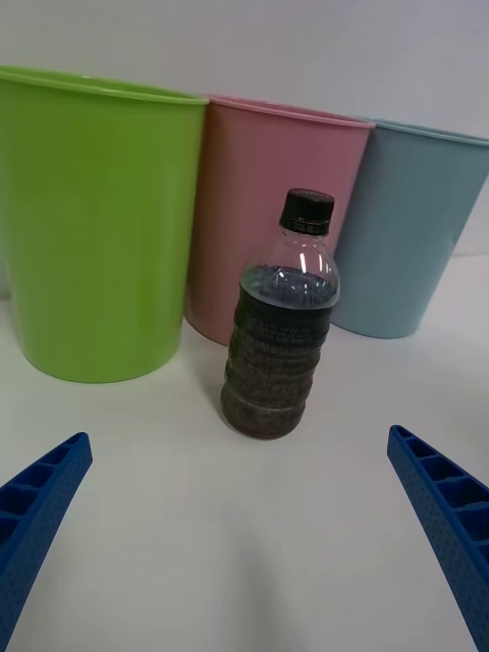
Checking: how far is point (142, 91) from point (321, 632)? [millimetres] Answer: 414 mm
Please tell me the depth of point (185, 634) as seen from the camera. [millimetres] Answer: 192 mm
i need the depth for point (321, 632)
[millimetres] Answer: 200 mm
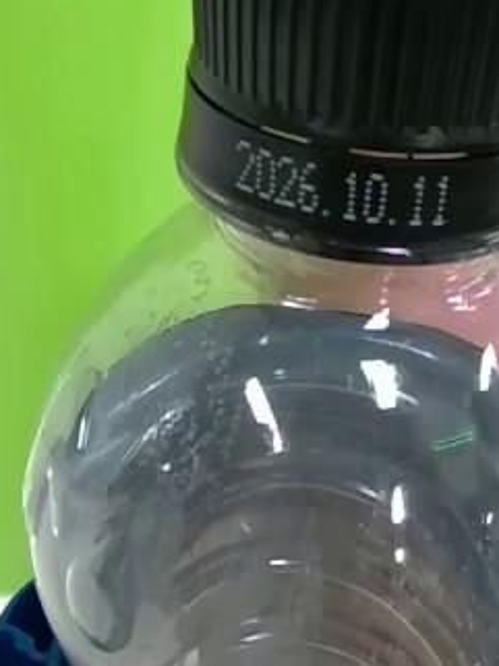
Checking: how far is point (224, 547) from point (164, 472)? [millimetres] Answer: 9 mm
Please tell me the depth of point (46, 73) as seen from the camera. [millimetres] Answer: 157 mm
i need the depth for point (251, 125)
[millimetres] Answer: 68 mm
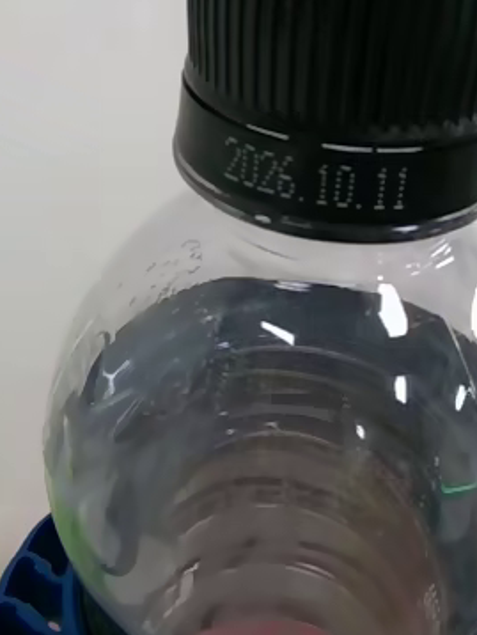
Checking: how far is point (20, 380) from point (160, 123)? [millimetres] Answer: 136 mm
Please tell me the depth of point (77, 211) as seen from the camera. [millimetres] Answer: 319 mm
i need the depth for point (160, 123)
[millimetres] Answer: 320 mm
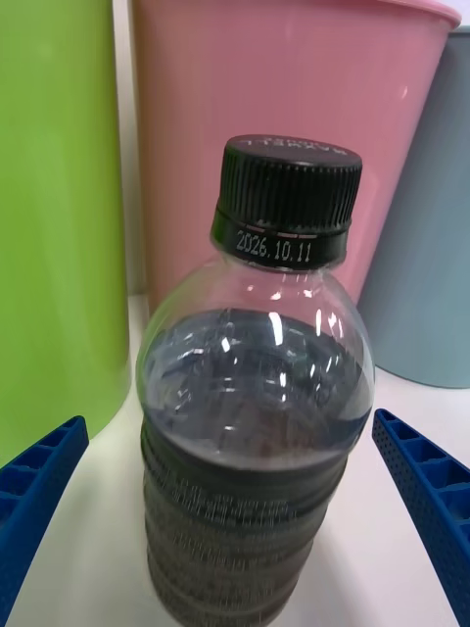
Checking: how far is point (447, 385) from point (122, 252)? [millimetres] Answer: 256 mm
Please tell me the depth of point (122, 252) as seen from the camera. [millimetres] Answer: 213 mm
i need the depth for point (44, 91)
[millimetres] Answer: 132 mm
